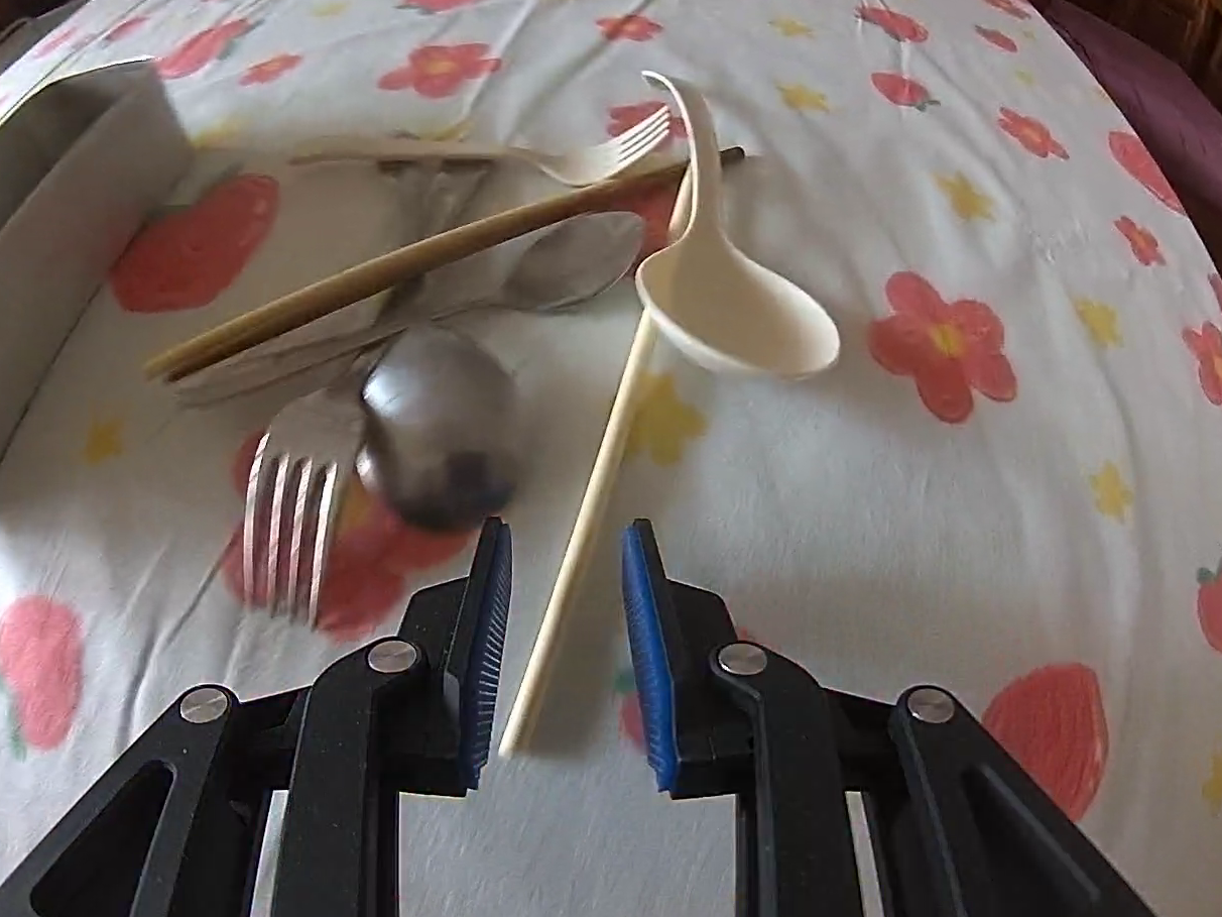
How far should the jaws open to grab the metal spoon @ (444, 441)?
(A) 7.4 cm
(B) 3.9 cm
B
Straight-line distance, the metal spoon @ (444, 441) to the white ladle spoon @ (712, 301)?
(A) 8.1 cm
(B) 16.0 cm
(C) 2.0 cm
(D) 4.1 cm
A
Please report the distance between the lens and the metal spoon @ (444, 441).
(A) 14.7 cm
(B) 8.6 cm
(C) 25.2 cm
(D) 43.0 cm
A
